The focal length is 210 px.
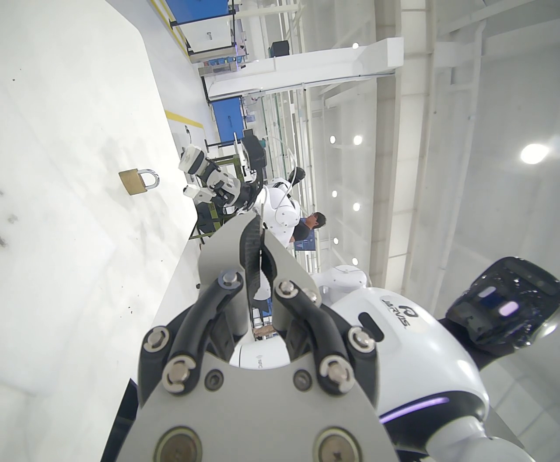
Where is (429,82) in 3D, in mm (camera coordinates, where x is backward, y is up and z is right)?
(-2731, 2109, 2298)

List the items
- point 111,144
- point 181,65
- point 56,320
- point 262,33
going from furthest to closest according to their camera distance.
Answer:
point 262,33, point 181,65, point 111,144, point 56,320

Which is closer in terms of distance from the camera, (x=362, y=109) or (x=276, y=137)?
(x=362, y=109)

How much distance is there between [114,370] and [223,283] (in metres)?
0.31

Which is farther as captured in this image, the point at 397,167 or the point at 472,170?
the point at 397,167

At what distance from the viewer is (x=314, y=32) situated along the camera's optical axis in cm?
423.8

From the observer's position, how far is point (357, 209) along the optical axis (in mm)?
4771

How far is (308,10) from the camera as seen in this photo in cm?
406.6

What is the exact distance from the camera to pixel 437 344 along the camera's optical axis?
33.1cm

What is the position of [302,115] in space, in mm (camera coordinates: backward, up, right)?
(-5334, 3051, 967)

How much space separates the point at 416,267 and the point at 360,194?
183.2 centimetres

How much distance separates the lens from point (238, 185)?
409 millimetres

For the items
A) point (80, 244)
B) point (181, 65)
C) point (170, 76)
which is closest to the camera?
point (80, 244)

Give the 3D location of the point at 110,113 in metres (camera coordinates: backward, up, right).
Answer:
(-0.366, 0.219, -0.285)

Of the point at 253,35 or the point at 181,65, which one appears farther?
the point at 253,35

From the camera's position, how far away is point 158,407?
0.172 feet

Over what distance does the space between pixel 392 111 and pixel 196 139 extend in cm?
342.2

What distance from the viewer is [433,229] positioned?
3.20 m

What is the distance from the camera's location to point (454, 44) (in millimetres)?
2206

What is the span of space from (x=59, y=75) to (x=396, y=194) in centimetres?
409.8

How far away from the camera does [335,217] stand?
5704 millimetres

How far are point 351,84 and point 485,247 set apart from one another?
371.5 cm

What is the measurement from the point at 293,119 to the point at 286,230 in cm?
581.5
